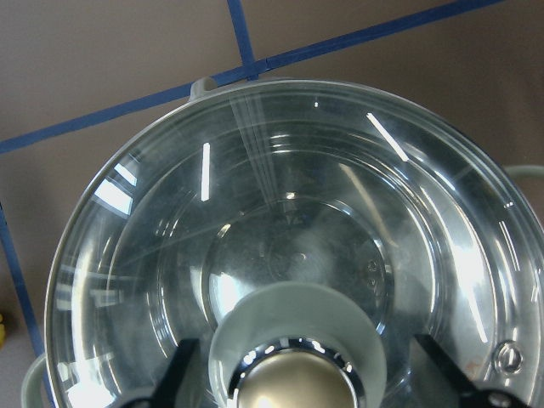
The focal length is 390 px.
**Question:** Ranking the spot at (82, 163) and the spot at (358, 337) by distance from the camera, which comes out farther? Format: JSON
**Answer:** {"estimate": "spot at (82, 163)"}

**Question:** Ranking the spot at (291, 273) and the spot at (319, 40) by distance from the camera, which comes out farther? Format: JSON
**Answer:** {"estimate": "spot at (319, 40)"}

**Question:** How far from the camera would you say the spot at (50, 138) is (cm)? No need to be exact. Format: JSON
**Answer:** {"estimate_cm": 33}

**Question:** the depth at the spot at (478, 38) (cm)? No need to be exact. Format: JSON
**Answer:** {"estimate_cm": 30}

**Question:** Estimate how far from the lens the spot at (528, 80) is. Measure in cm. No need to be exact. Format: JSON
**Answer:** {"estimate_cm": 30}

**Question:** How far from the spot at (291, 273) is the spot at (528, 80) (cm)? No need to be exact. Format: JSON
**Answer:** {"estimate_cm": 23}

